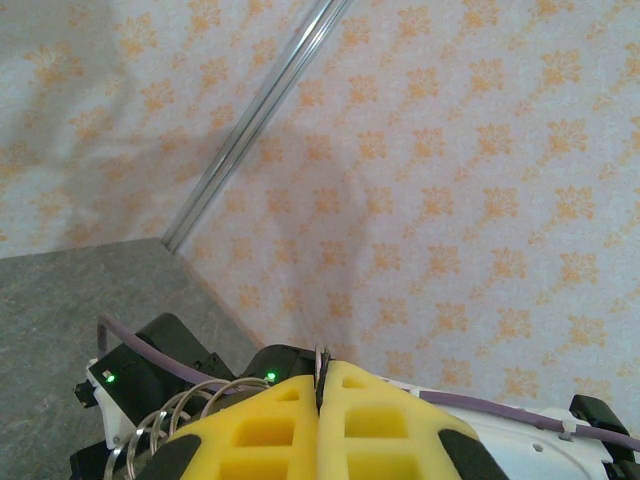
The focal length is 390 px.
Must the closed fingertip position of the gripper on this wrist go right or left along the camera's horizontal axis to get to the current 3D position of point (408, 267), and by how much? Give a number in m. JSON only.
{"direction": "right", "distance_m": 0.154}

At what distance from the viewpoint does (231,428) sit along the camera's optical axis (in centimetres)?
6.8

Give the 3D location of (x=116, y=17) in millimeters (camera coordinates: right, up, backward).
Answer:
(-212, 238, -415)

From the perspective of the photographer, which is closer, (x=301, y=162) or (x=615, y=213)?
(x=615, y=213)

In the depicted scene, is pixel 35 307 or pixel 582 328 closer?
pixel 35 307

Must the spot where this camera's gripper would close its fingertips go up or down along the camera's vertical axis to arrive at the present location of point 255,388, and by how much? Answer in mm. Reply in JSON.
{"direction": "down", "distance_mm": 66}

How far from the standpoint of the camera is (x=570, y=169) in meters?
0.55

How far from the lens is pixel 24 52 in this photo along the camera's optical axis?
37.4 cm

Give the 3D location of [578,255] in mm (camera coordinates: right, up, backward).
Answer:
(378, -21, -560)

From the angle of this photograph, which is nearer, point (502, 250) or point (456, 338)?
point (502, 250)

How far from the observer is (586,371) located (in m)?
0.57

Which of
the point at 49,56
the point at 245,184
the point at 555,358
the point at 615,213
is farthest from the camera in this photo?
the point at 245,184

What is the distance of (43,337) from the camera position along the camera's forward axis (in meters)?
0.48

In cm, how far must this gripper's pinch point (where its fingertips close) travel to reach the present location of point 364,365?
64.3

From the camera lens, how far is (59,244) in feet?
1.95

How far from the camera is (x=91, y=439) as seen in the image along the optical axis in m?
0.42

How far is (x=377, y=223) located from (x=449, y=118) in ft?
0.65

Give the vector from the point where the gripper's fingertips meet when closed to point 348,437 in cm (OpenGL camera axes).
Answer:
(0.4, 0.3, 3.0)

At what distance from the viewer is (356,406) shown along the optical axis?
0.07 meters

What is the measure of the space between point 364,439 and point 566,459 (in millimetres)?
258

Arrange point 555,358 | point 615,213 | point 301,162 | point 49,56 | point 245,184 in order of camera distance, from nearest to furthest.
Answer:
point 49,56
point 615,213
point 555,358
point 301,162
point 245,184

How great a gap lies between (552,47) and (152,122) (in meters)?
0.57

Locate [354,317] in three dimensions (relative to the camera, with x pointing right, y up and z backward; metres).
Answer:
(0.070, -0.136, -0.700)

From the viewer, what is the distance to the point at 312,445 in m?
0.06

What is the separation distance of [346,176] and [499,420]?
480 millimetres

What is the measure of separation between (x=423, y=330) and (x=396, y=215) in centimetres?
19.7

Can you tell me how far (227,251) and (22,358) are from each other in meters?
0.39
